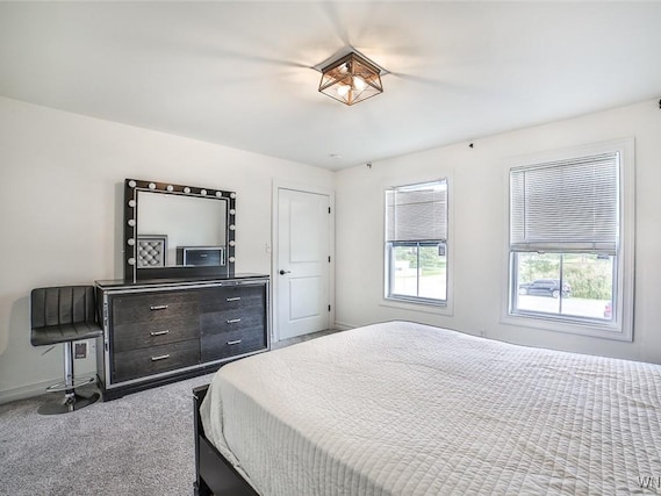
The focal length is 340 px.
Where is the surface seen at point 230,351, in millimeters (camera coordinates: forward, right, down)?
(3507, -1036, 1073)

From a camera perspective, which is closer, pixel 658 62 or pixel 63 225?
pixel 658 62

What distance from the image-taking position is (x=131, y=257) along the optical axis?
3.25 metres

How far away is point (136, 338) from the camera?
2.92 metres

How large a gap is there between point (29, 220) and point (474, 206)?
13.7 feet

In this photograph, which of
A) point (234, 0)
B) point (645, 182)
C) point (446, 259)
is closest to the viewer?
point (234, 0)

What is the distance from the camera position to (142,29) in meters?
1.87

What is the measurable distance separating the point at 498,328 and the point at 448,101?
2.30 meters

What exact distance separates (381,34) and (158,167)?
2.68 m

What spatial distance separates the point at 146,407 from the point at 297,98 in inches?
107

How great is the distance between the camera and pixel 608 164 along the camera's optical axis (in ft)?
9.42

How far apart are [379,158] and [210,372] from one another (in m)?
3.26

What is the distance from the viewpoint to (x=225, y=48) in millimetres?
2033

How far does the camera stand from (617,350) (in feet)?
9.23

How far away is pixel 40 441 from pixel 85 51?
2.48 m

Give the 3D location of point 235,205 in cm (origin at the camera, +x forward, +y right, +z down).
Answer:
(405, -114, -52)

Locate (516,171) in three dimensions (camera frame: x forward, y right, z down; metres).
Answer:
(3.37, 1.88, -0.77)

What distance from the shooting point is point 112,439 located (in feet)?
7.29

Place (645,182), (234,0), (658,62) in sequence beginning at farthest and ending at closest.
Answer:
(645,182)
(658,62)
(234,0)

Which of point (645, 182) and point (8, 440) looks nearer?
point (8, 440)

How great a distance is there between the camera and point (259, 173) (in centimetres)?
432

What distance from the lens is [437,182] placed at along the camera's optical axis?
4.02 m
